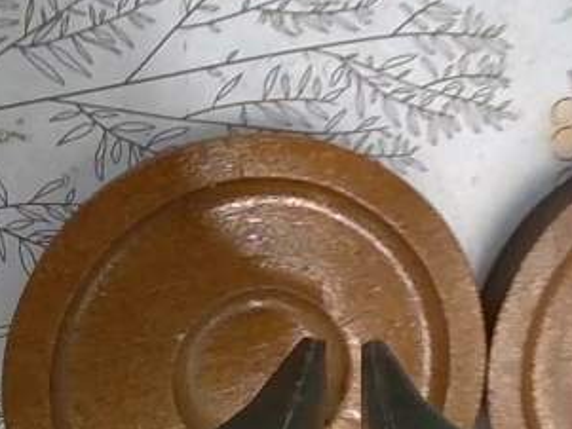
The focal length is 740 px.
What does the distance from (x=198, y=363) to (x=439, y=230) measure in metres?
0.063

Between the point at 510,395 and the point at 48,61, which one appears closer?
the point at 48,61

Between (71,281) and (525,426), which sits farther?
(525,426)

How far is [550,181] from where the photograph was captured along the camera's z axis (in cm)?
18.9

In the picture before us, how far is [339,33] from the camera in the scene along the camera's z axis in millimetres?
172

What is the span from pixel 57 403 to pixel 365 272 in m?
0.072

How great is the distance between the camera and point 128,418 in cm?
16.2

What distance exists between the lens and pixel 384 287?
172 millimetres

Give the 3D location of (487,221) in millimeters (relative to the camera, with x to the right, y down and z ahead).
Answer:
(52, 2, 185)

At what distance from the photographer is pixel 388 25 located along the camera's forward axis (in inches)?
6.87

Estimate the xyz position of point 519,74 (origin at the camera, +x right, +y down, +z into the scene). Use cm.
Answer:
(5.9, -3.5, 18.4)

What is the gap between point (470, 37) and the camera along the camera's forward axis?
18.0cm

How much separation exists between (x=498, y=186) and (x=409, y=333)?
0.045 m

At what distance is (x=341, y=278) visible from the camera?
0.170 metres

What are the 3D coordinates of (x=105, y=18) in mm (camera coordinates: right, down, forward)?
(-37, -41, 160)

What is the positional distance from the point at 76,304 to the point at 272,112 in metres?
0.059

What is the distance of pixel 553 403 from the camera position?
18.4 cm

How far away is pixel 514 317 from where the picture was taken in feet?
0.584

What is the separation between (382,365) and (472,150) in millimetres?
78
